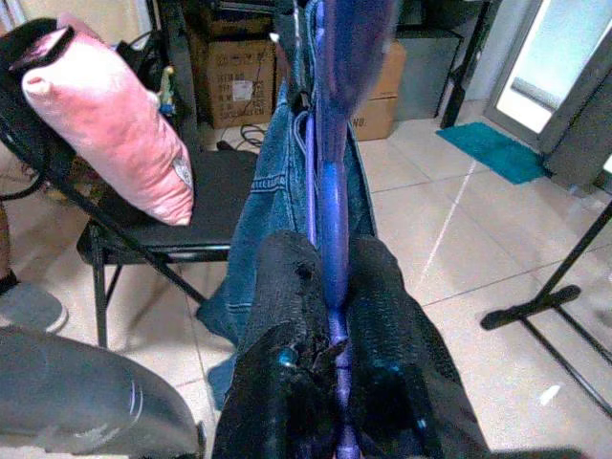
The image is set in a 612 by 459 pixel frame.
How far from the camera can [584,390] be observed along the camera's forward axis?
0.911 meters

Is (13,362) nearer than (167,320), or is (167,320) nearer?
(13,362)

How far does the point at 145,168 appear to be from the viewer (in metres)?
0.710

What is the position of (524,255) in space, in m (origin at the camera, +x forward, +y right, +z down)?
(1.214, 0.696, 0.112)

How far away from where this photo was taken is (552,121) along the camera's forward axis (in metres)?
1.395

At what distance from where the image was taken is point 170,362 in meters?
0.943

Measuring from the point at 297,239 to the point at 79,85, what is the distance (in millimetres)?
659

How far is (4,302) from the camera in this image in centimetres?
93.6

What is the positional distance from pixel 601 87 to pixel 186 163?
1.341 m

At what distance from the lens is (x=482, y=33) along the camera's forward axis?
1.496 metres

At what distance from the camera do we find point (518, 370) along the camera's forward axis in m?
0.932

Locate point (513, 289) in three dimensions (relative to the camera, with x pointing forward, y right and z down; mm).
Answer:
(1106, 601, 198)

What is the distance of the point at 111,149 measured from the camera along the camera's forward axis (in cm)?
64.9

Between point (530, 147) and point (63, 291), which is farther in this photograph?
point (530, 147)

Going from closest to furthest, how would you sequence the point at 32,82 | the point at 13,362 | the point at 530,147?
the point at 13,362 < the point at 32,82 < the point at 530,147

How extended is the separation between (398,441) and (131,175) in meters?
0.728

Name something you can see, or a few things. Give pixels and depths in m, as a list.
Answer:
- black chair [162, 245]: 0.790 m

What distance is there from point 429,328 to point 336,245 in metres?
0.022
